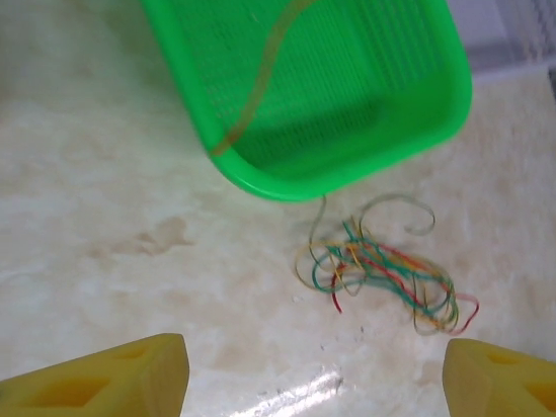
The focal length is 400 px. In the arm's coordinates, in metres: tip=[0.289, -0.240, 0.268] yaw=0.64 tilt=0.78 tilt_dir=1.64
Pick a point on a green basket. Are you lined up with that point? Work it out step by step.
Green basket: pixel (371, 83)
Going straight down, the gripper lands at: (163, 303)
Error right in the picture ≈ 0.196 m
Error up in the picture ≈ 0.233 m
Picture right, in the arm's axes = (cos(yaw), sin(yaw)) = (cos(0.64), sin(0.64)) = (0.802, 0.597)
Picture up, in the arm's axes = (-sin(yaw), cos(yaw)) = (-0.597, 0.802)
Move = error right × picture right + error up × picture up = 0.196 × (0.802, 0.597) + 0.233 × (-0.597, 0.802) = (0.018, 0.304) m
New position = tip + move = (0.289, -0.240) + (0.018, 0.304) = (0.307, 0.064) m
Distance to move = √(0.018² + 0.304²) = 0.305 m
Lined up (within 0.02 m)? 0.305 ≥ 0.02, so no
